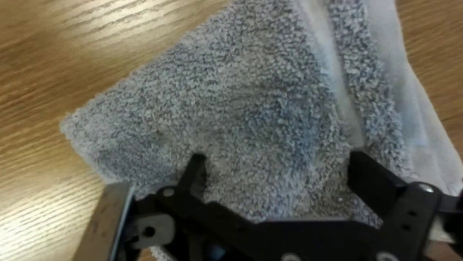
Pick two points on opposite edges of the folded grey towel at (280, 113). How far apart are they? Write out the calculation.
True size ≈ 20.7 cm
Endpoints: (72, 113), (435, 113)
Size in pixels = 435 − 72 = 363 px
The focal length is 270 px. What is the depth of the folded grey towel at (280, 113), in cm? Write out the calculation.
Depth = focal length × true size ÷ size in pixels = 270 × 20.7 ÷ 363 = 15.4 cm
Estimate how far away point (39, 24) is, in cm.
14.4
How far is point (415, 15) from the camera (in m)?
0.144
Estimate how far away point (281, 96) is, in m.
0.143
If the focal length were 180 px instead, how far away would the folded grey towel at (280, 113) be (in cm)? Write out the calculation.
Depth = focal length × true size ÷ size in pixels = 180 × 20.7 ÷ 363 = 10.3 cm
